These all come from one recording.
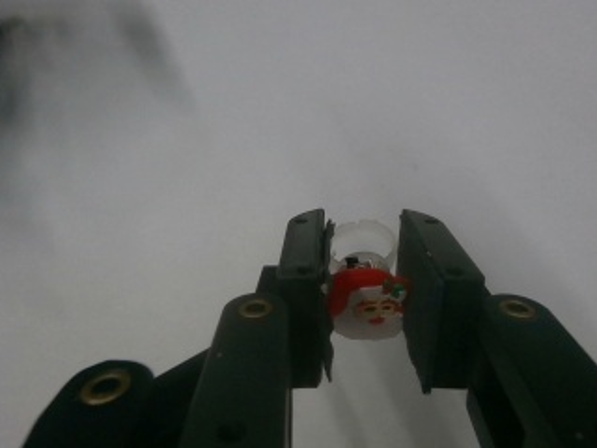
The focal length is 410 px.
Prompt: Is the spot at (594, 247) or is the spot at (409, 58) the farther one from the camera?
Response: spot at (409, 58)

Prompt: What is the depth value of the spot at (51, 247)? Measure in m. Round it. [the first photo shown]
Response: 0.19

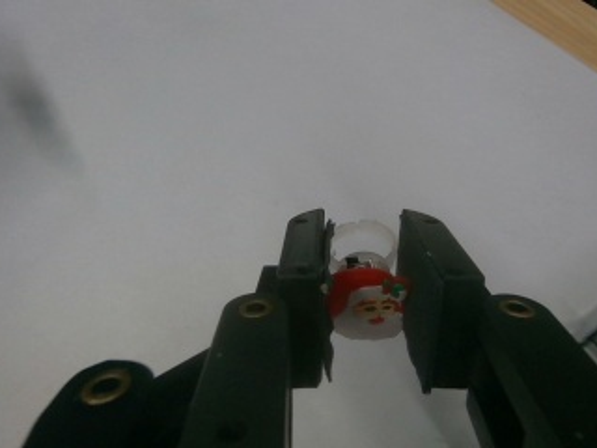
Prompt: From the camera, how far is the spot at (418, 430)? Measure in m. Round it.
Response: 0.17

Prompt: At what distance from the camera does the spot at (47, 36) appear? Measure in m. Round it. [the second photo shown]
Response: 0.31

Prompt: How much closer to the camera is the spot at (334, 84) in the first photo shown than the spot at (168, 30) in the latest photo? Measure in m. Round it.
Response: 0.09

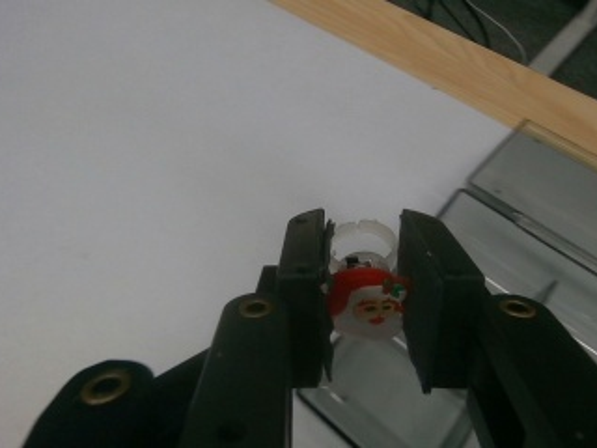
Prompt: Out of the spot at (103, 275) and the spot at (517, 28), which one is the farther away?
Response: spot at (517, 28)

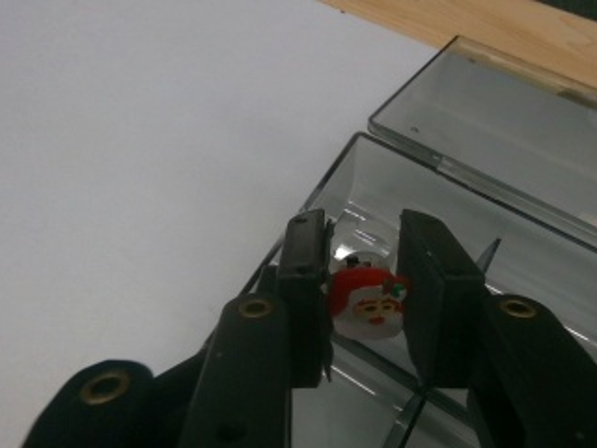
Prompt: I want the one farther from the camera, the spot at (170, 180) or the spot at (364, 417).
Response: spot at (170, 180)

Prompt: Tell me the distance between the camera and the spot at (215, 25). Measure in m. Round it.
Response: 0.24

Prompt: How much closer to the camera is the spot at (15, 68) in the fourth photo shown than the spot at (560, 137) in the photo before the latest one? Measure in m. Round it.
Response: 0.04

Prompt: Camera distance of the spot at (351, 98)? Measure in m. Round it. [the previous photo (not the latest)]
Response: 0.29

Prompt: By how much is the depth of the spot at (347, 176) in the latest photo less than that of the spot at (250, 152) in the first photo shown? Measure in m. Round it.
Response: 0.05

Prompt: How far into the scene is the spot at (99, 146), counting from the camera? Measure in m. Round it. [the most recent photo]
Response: 0.20

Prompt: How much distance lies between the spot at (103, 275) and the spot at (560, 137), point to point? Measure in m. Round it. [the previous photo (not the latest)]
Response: 0.30

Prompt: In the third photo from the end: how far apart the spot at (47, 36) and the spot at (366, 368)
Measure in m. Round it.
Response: 0.33

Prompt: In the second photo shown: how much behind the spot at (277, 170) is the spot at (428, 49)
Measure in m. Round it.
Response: 0.05

